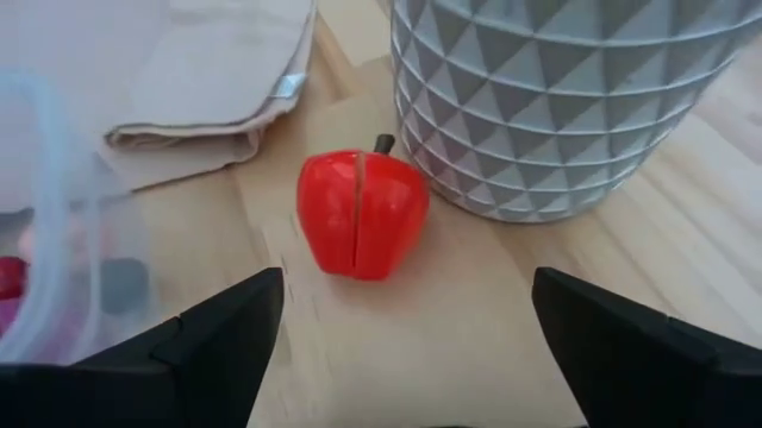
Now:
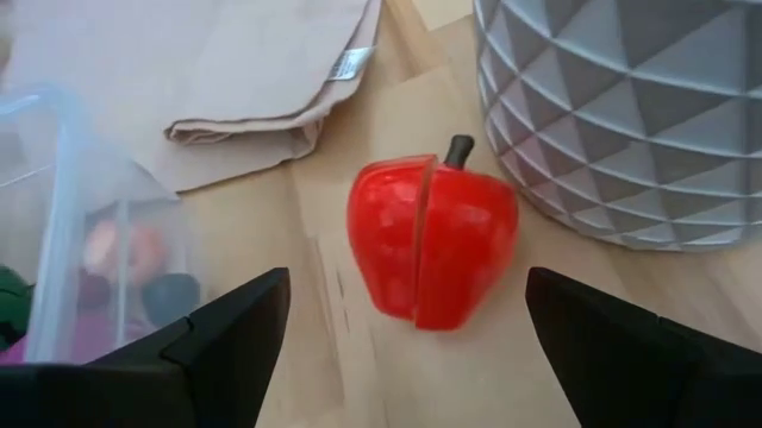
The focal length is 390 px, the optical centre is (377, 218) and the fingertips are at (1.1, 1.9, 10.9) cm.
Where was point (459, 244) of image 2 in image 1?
[388, 211]
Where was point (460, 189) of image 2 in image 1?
[388, 168]
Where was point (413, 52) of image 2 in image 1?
[340, 82]
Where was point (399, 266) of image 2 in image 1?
[341, 231]
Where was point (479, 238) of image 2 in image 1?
[402, 207]
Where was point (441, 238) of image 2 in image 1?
[374, 207]
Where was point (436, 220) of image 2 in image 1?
[369, 193]
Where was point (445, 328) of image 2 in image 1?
[377, 278]
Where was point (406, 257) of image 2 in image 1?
[346, 223]
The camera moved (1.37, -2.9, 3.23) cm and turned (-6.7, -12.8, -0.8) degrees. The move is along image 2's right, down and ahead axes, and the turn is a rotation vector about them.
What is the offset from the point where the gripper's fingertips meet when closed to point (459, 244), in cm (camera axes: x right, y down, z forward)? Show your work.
Match in image 1: (388, 211)
Lens distortion: small
With the camera's turn undone = (388, 211) rotated by (6.7, 12.8, 0.8) degrees = (478, 165)
Shift in y = 165 - 244 = -79 px
Pixels from centre = 165 - 218 = -53 px
Depth = (focal length * move down - pixels from centre * move ahead) / shift = (390 * (-2.9) - (-53) * 3.23) / (-79) = (-1131 - (-171.19)) / (-79) = -959.81 / (-79) = 12.1 cm
Right of the camera = (x - centre x) * depth / focal length = (459 - 377) * 12.1 / 390 = 2.5 cm
Down from the camera = (y - centre y) * depth / focal length = (244 - 218) * 12.1 / 390 = 0.8 cm
From the fingertips = (right, down, depth) - fingertips = (2.5, 0.8, 12.1) - (1.1, 1.9, 10.9) = (1.4, -1.1, 1.2) cm
Between the fingers? maybe
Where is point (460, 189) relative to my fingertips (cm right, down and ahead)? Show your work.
Match in image 1: (388, 168)
Lens distortion: small
With the camera's turn undone = (388, 168) rotated by (6.7, 12.8, 0.8) degrees = (480, 119)
Shift in y = 119 - 189 = -70 px
Pixels from centre = 119 - 218 = -99 px
Depth = (focal length * move down - pixels from centre * move ahead) / shift = (390 * (-2.9) - (-99) * 3.23) / (-70) = (-1131 - (-319.77)) / (-70) = -811.23 / (-70) = 11.6 cm
Right of the camera = (x - centre x) * depth / focal length = (460 - 377) * 11.6 / 390 = 2.5 cm
Down from the camera = (y - centre y) * depth / focal length = (189 - 218) * 11.6 / 390 = -0.9 cm
From the fingertips = (right, down, depth) - fingertips = (2.5, -0.9, 11.6) - (1.1, 1.9, 10.9) = (1.4, -2.8, 0.7) cm
Between the fingers? no
